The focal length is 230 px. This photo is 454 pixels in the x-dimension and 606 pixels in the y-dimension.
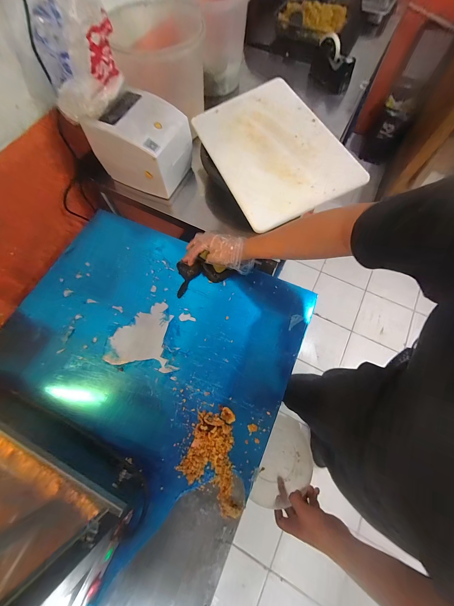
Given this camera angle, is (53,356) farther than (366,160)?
No

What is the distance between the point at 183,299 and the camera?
579mm

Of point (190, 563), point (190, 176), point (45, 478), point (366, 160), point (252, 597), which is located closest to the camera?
point (45, 478)

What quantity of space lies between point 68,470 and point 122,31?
103.1cm

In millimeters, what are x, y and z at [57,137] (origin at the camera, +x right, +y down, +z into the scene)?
(-456, -443, 625)

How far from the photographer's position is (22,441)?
1.200ft

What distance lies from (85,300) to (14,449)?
0.325 metres

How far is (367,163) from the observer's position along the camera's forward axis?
197.1 centimetres

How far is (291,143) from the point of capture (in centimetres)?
61.8

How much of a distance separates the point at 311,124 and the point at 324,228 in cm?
40.6

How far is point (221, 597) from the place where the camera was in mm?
1126

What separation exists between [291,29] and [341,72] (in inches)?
14.09

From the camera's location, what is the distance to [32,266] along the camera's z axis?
721mm

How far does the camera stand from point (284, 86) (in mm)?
690

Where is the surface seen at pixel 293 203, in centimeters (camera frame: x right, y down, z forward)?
(16.1, -23.9, 56.2)

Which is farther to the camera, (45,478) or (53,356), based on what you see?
(53,356)

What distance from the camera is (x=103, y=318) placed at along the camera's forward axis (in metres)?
0.565

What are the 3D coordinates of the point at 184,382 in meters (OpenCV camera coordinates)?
(-0.093, 0.174, 0.512)

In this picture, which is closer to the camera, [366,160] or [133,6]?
[133,6]

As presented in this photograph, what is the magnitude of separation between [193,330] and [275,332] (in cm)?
19.4

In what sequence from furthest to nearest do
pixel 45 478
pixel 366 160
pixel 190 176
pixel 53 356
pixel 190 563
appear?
pixel 366 160, pixel 190 176, pixel 53 356, pixel 190 563, pixel 45 478

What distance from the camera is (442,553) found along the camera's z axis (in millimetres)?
324

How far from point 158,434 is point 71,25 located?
84.1 cm
